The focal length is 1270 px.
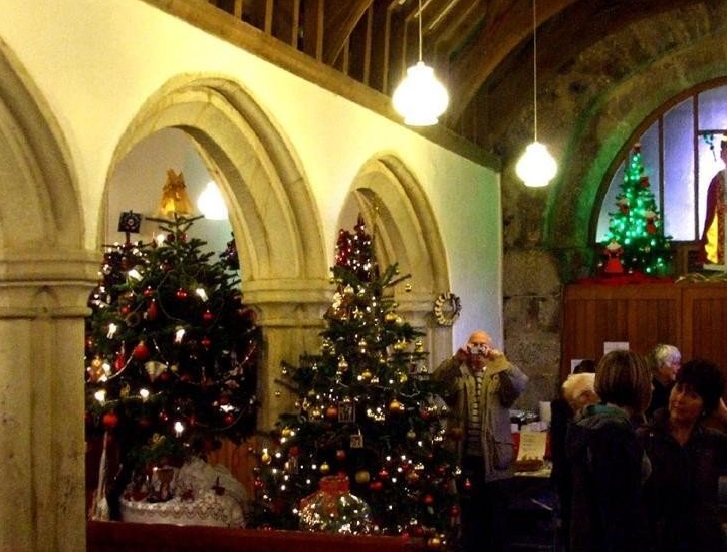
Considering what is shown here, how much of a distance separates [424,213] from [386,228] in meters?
0.39

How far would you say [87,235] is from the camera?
5640mm

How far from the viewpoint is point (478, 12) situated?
10891 mm

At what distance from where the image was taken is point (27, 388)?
5.49 meters

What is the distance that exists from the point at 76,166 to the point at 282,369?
2450 mm

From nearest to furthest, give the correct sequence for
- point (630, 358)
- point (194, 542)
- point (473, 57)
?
1. point (630, 358)
2. point (194, 542)
3. point (473, 57)

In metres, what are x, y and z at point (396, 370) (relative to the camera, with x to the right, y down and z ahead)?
(0.18, 0.54, 7.17)

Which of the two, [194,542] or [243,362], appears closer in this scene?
[194,542]

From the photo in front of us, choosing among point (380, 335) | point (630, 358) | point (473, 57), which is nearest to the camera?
point (630, 358)

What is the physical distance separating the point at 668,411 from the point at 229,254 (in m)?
4.38

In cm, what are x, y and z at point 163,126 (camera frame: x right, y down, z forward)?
(-106, -79, 682)

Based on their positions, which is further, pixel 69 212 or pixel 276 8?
pixel 276 8

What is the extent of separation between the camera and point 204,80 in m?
6.67

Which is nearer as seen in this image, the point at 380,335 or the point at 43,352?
the point at 43,352

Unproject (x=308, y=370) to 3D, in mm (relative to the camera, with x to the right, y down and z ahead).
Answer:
(-310, 538, 7192)

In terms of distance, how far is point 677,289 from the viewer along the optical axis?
12.0 m

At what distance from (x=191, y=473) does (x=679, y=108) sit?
7.11 m

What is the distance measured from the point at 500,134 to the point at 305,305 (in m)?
5.16

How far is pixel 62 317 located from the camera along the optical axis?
5.56 m

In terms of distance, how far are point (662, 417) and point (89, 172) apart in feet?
9.02

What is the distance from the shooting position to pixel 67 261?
553 cm

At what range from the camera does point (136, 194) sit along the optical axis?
11962mm

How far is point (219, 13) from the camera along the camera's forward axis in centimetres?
676
